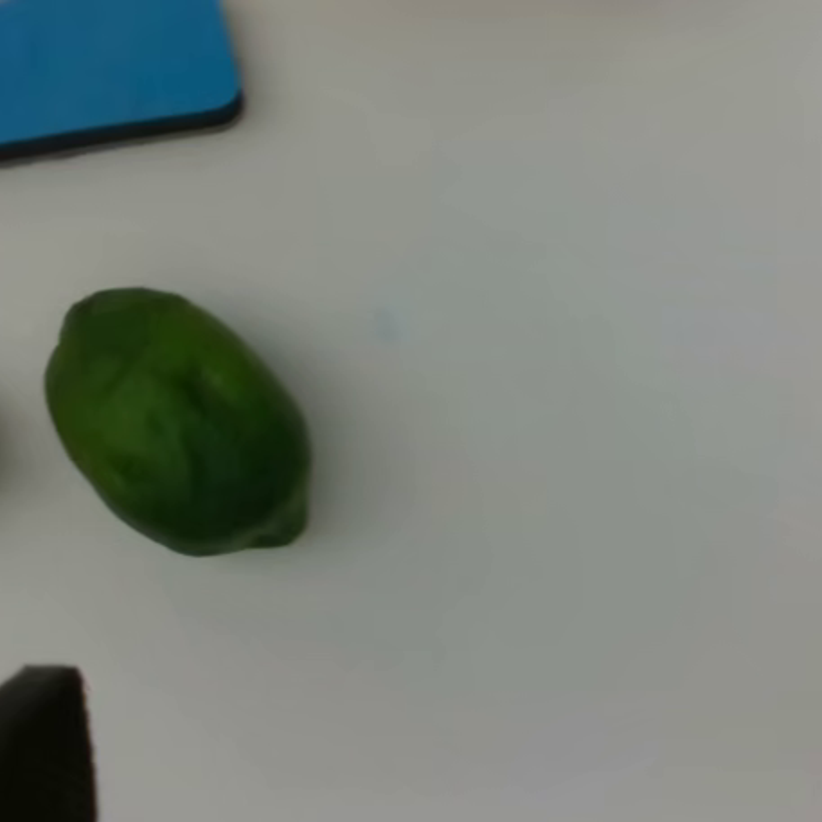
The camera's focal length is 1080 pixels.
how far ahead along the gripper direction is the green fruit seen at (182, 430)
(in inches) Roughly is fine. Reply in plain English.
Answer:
The fingertips would draw even with the green fruit seen at (182, 430) after a forward move of 7in.
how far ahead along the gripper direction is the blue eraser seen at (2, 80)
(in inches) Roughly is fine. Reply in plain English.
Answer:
The fingertips would draw even with the blue eraser seen at (2, 80) after a forward move of 10in.
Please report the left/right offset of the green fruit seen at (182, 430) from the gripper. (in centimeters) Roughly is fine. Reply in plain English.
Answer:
To line the gripper up with the green fruit seen at (182, 430), it needs to move 7cm to the left.
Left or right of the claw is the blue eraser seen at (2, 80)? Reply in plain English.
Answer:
From the hand's current position, the blue eraser seen at (2, 80) is to the left.
